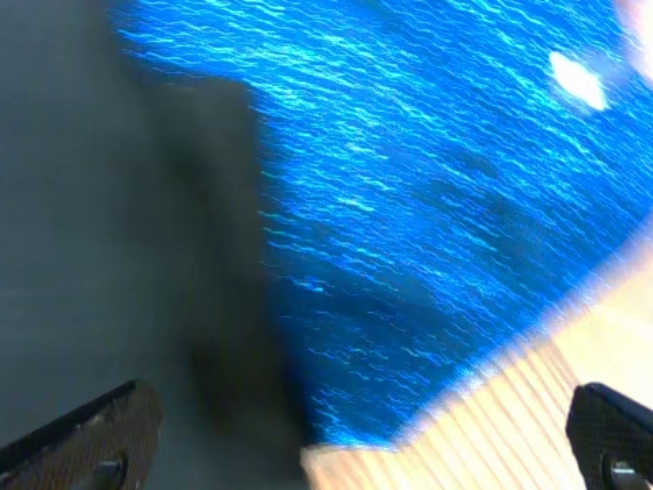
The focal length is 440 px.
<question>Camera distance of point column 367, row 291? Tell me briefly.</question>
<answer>Roughly 0.15 meters.</answer>
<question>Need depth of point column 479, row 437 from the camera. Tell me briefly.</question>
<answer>That's 0.23 meters.</answer>
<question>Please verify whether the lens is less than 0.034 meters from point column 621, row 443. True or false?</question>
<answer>false</answer>
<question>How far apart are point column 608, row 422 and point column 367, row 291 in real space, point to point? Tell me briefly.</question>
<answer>Just about 0.09 meters.</answer>
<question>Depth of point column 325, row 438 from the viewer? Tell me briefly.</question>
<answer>The depth is 0.16 meters.</answer>
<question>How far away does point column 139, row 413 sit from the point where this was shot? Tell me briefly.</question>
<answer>Depth: 0.09 meters.</answer>
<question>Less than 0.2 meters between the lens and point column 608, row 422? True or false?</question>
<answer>true</answer>
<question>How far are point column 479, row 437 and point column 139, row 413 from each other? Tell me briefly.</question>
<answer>Approximately 0.20 meters.</answer>
